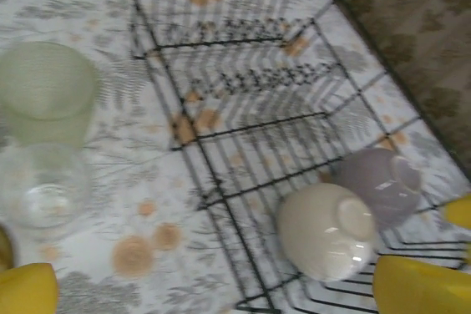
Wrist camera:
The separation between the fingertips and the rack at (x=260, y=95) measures 434 mm.
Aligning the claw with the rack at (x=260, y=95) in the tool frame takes 79 mm right and 62 mm down.
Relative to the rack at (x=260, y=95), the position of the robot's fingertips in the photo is lower.
